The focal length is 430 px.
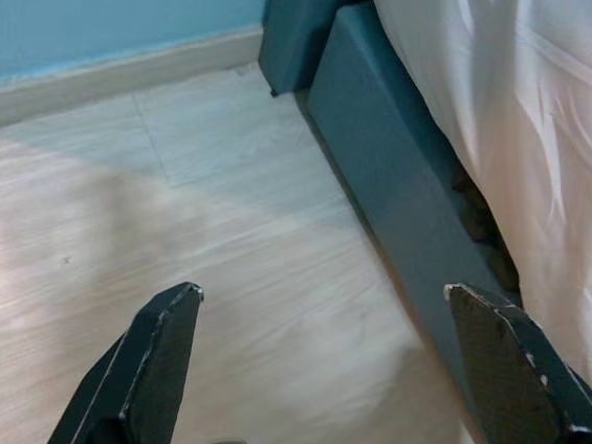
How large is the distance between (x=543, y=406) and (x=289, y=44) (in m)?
0.66

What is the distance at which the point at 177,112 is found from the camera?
28.79 inches

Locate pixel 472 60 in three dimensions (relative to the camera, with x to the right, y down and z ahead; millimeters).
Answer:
(153, -140, 374)

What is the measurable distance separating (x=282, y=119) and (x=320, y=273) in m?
0.29

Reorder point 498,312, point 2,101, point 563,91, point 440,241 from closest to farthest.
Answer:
point 498,312, point 563,91, point 440,241, point 2,101

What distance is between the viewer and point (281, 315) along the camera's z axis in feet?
2.04

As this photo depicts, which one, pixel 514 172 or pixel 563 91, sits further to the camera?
pixel 514 172

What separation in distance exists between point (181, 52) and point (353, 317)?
0.50 metres

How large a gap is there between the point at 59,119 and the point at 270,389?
522 mm

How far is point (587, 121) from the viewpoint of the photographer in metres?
0.31

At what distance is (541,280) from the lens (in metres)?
0.37

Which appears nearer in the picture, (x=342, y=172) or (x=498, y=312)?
(x=498, y=312)

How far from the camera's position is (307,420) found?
56.8 centimetres

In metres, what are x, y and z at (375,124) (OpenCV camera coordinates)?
(0.101, -0.125, 0.549)

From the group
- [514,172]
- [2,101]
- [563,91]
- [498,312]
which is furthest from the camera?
[2,101]

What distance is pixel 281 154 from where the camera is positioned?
74.0 cm

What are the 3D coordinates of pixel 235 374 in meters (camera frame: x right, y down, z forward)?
(-0.082, 0.205, 0.572)

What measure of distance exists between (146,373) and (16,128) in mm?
719

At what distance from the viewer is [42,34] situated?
1.800ft

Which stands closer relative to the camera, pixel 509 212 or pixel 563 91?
pixel 563 91

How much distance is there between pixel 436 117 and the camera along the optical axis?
1.453 feet

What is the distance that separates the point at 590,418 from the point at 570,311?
339 mm

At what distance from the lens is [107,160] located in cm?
66.4
